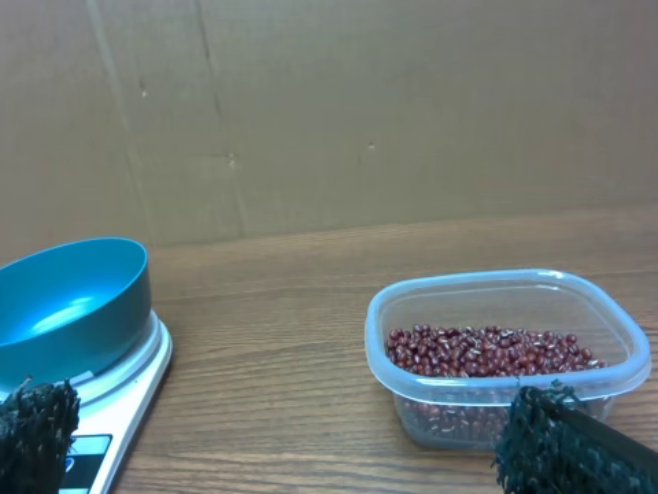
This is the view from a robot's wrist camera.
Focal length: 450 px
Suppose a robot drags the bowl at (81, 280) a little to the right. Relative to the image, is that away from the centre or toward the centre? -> Toward the centre.
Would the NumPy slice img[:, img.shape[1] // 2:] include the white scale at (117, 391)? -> No.
